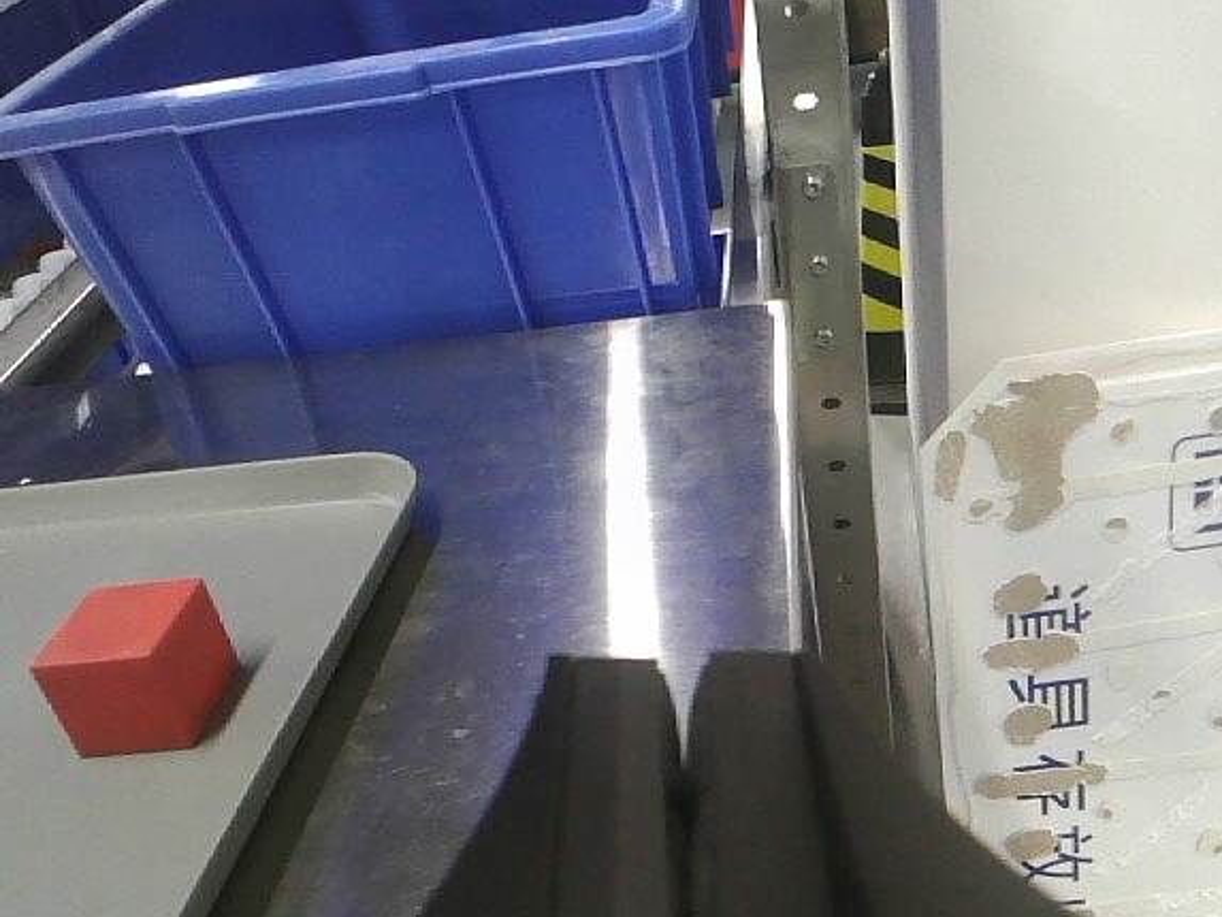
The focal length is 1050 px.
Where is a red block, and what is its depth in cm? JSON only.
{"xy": [135, 672], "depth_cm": 29.6}
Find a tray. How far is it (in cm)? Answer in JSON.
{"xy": [120, 847], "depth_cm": 28.3}
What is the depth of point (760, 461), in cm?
40.4
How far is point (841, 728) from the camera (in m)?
0.099
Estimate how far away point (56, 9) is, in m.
0.824
